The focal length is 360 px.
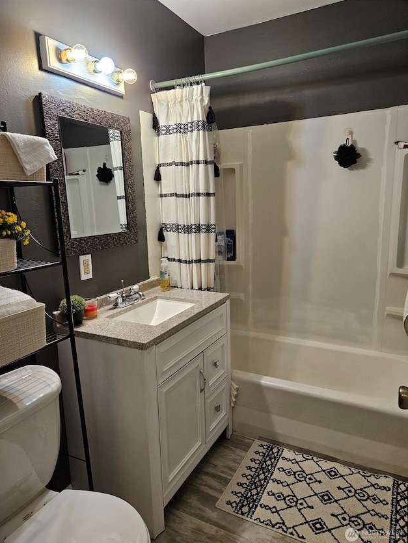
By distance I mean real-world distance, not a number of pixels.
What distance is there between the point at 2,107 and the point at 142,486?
5.37 feet

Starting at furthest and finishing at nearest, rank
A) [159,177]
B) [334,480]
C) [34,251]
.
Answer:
[159,177]
[334,480]
[34,251]

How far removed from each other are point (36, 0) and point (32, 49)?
0.64 ft

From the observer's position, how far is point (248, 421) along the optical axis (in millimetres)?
2215

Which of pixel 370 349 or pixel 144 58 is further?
pixel 370 349

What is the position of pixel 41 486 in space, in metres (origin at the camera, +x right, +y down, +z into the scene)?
(-0.58, 0.77, 1.28)

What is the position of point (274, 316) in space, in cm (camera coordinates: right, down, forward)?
(56, 35, 284)

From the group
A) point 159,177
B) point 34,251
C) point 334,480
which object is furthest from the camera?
point 159,177

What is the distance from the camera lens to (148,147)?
217cm

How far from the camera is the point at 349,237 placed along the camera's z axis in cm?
248

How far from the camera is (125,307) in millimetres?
1887

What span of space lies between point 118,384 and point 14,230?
2.45 feet

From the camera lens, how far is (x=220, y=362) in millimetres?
2030

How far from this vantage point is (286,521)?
5.37 ft

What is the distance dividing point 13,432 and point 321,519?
1393mm

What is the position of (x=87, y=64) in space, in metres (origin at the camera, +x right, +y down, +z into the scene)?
(-0.54, -0.97, 1.68)

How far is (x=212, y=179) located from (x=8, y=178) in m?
1.22

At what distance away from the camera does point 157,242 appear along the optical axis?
2.31m

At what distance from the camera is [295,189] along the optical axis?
2599 mm

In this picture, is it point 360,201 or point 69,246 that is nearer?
point 69,246

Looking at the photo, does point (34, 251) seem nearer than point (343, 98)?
Yes

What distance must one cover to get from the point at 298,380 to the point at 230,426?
2.35ft

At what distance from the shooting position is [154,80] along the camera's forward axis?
218 centimetres
